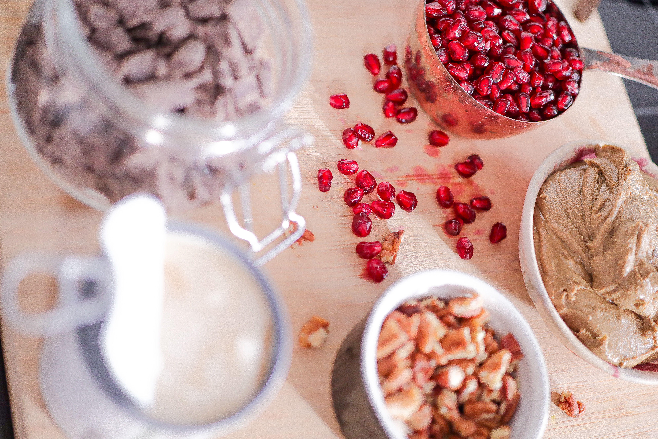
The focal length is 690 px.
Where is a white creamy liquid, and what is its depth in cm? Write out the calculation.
Location: (209, 333)
Opposite edges: (206, 422), (212, 244)
Apparent span = sqrt((212 - 206)^2 + (422 - 244)^2) = 178 px
Actual span ≈ 5.8 cm
Distance from the camera = focal length * actual span / apparent span = 690 * 5.8 / 178 = 22.5 cm
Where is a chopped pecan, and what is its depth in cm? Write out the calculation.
Location: (390, 337)
Opposite edges: (381, 359), (397, 320)
Apparent span = sqrt((397 - 381)^2 + (359 - 320)^2) = 42 px
Actual span ≈ 1.6 cm
Distance from the camera = focal length * actual span / apparent span = 690 * 1.6 / 42 = 26.3 cm
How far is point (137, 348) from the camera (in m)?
0.216
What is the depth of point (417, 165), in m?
0.348
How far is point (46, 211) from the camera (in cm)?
27.6
